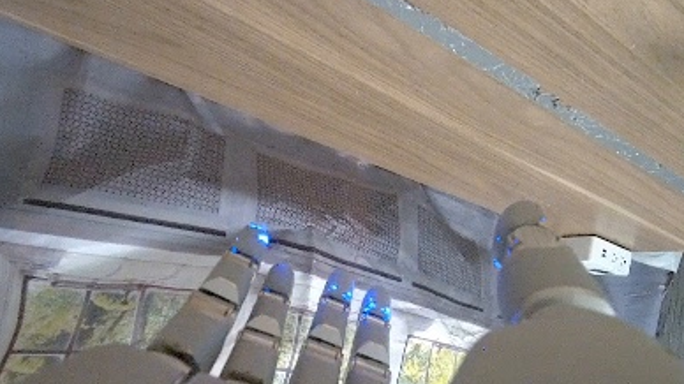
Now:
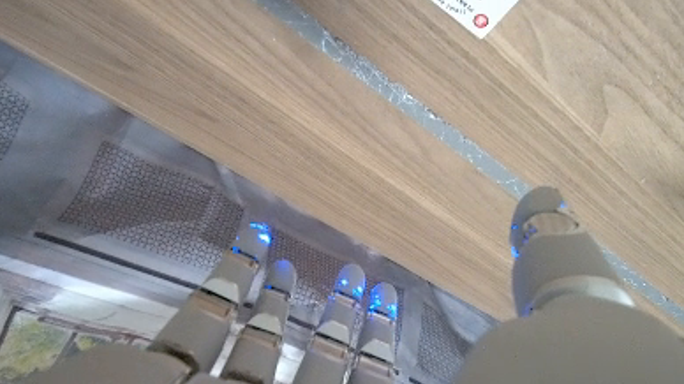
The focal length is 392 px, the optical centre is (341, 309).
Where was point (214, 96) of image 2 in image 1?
[172, 18]
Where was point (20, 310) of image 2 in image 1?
[32, 279]
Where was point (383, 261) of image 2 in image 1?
[373, 169]
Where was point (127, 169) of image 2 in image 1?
[98, 116]
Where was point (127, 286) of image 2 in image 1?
[126, 238]
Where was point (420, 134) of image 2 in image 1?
[398, 29]
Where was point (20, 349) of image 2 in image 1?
[42, 315]
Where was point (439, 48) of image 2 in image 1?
out of view
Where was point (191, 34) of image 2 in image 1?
out of view
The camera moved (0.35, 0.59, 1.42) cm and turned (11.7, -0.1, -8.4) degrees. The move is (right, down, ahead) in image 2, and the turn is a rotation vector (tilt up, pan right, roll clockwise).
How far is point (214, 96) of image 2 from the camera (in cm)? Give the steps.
Same point in image 1: (172, 18)
Lens distortion: small, but non-square pixels can throw off triangulation
Depth by eye ≈ 35.0 cm
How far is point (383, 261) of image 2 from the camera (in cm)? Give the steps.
Same point in image 1: (373, 169)
Lens distortion: small, but non-square pixels can throw off triangulation
Depth by eye ≈ 58.0 cm
